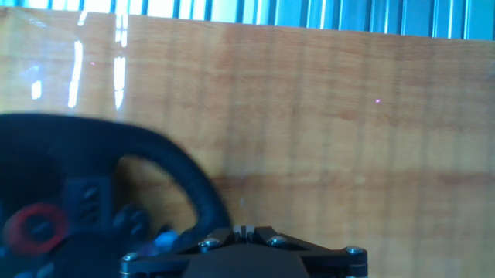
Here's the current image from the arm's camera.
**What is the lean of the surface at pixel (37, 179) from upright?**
Approximately 50 deg

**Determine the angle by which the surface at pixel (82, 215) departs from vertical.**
Approximately 38 deg

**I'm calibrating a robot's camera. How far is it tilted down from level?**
Approximately 88 deg

